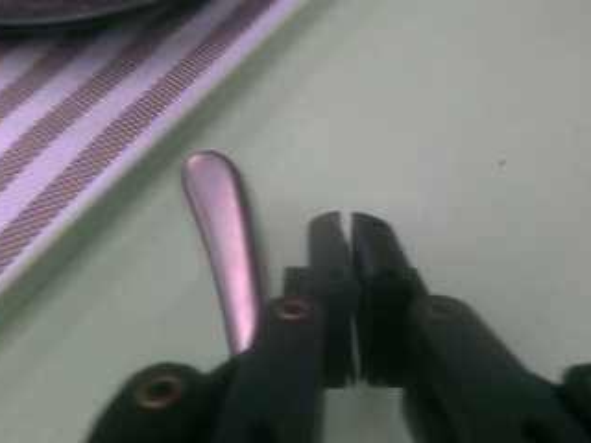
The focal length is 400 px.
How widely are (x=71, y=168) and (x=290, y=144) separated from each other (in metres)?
0.077

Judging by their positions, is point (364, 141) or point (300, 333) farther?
point (364, 141)

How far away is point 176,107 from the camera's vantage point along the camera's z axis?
150 millimetres

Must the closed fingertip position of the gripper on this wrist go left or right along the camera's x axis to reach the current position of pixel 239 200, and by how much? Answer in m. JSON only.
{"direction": "left", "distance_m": 0.031}

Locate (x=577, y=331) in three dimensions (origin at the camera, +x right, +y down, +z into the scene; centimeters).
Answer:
(8.7, 3.4, 12.0)

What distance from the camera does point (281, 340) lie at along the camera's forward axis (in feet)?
0.206

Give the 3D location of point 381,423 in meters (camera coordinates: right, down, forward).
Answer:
(0.024, 0.057, 0.112)

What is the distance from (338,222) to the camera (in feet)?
0.325

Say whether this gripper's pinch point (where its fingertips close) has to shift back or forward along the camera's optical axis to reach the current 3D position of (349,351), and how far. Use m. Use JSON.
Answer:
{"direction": "back", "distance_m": 0.038}

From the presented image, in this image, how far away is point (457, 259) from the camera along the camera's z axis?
12.7 centimetres

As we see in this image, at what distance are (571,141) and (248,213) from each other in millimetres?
119

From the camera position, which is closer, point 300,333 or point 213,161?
point 300,333

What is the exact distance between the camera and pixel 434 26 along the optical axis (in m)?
0.159

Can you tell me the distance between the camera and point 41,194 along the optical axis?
13.8cm

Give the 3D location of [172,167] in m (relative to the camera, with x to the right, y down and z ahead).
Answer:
(-0.041, -0.018, 0.134)

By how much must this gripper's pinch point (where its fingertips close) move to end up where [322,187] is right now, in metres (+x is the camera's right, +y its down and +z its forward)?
(-0.004, -0.019, 0.022)

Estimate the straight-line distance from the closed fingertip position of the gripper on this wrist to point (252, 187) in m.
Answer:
0.040

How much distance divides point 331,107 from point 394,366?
9.8cm

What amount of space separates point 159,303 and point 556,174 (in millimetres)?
140

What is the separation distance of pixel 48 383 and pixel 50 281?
2.9cm

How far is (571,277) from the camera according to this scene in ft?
0.411

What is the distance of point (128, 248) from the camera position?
12.8cm

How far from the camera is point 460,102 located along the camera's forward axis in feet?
0.482

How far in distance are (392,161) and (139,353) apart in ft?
0.332

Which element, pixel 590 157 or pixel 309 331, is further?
pixel 590 157
